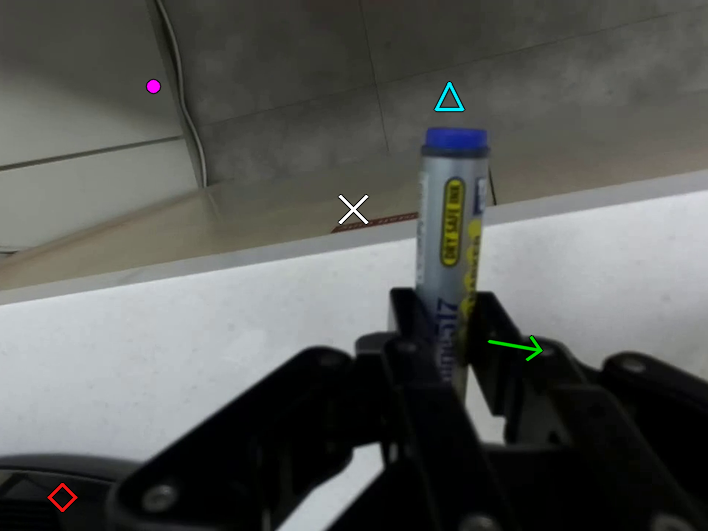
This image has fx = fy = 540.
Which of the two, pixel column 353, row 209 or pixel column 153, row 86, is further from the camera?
Pixel column 153, row 86.
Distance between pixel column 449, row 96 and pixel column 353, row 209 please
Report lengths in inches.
About 27.7 in.
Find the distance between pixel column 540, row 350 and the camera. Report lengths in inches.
About 5.0 in.
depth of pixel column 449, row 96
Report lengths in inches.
About 42.8 in.
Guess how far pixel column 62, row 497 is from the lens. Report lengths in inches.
About 12.9 in.
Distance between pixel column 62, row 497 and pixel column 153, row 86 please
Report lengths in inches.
About 35.8 in.
